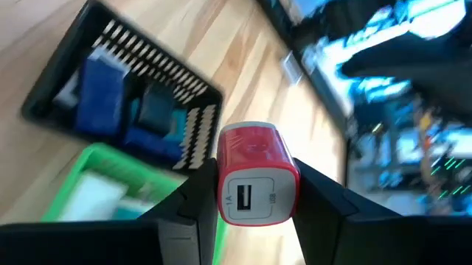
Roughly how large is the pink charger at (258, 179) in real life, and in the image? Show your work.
Physical size ≈ 4.3 cm
Endpoints: (257, 122), (259, 225)
Size in pixels = sqrt((259 - 257)^2 + (225 - 122)^2) = 103 px
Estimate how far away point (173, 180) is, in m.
0.213
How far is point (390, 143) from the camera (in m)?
3.231
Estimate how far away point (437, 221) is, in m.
0.036
